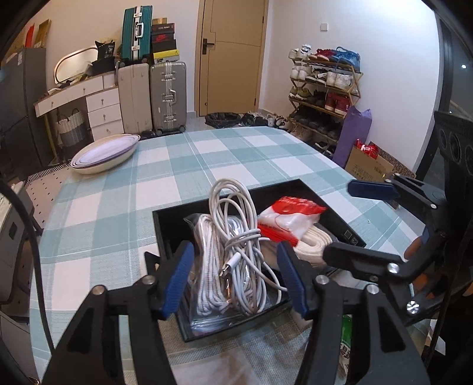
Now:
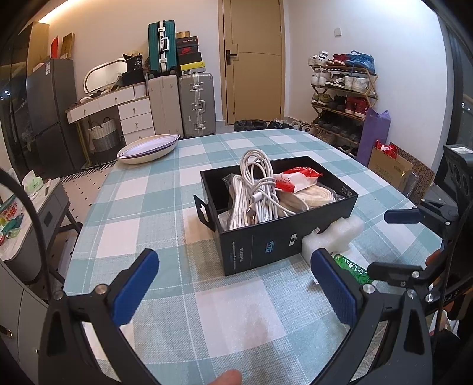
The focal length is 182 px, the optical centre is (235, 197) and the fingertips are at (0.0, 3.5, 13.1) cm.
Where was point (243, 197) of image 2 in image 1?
[214, 252]
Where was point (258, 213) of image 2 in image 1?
[235, 283]
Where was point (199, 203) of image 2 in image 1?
[153, 260]
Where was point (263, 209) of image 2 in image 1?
[243, 274]
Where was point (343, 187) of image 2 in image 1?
[347, 231]
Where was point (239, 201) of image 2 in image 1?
[208, 259]
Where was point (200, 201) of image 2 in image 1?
[154, 258]
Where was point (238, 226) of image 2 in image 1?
[208, 304]
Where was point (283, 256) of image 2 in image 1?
[266, 319]
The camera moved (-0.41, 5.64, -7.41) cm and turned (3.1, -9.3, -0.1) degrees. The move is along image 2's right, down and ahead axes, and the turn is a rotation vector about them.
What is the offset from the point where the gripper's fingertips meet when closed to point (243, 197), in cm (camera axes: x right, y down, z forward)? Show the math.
Match in image 1: (214, 252)
Lens distortion: small
With the camera's turn undone = (214, 252) rotated by (-3.1, 9.3, 0.1) degrees = (243, 263)
Shift in y = 263 − 197 = 66 px
Pixels from centre = 263 − 197 = 66 px
Depth = (focal length × move down − pixels from centre × move ahead) ÷ shift = (182 × 5.64 − 66 × (-7.41)) ÷ 66 = (1026.48 − (-489.06)) ÷ 66 = 1515.54 ÷ 66 = 23.0 cm
Right of the camera = (x − centre x) × depth ÷ focal length = (243 − 235) × 23.0 ÷ 182 = 1.0 cm
Down from the camera = (y − centre y) × depth ÷ focal length = (197 − 197) × 23.0 ÷ 182 = 0.0 cm
Offset = (right, down, depth) − fingertips = (1.0, 0.0, 23.0) − (0.0, 3.5, 13.1) = (1.0, -3.5, 9.9) cm
Between the fingers? no
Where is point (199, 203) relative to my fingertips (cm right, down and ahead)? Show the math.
Match in image 1: (153, 260)
Lens distortion: too large to triangulate
Depth by eye ≈ 21.2 cm
Right of the camera = (x − centre x) × depth ÷ focal length = (199 − 235) × 21.2 ÷ 182 = -4.2 cm
Down from the camera = (y − centre y) × depth ÷ focal length = (203 − 197) × 21.2 ÷ 182 = 0.7 cm
Offset = (right, down, depth) − fingertips = (-4.2, 0.7, 21.2) − (0.0, 3.5, 13.1) = (-4.2, -2.8, 8.1) cm
Between the fingers? no
